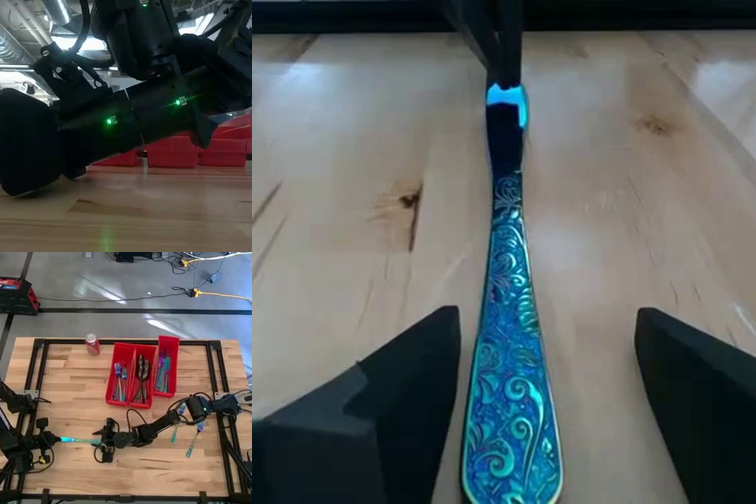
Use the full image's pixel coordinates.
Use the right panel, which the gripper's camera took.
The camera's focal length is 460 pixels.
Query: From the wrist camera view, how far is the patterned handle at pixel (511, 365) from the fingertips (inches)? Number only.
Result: 0.6
